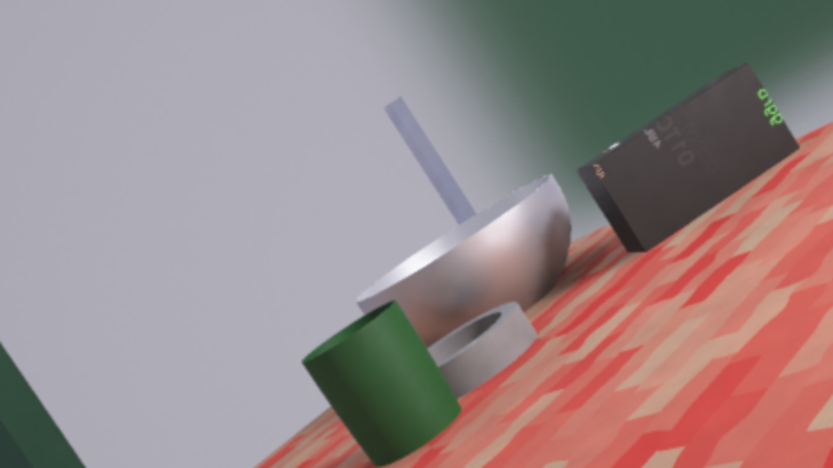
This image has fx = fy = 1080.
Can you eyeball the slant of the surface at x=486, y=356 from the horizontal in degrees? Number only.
90
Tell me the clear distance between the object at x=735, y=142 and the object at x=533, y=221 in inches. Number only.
1.4
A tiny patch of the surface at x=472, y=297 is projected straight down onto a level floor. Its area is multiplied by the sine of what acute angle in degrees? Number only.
26
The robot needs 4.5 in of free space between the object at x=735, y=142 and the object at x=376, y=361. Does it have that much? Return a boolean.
true
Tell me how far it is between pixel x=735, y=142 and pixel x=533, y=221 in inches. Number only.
6.0
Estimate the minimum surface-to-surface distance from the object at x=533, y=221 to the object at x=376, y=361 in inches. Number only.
4.5
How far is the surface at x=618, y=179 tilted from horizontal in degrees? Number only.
90
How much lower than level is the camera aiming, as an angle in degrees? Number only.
3
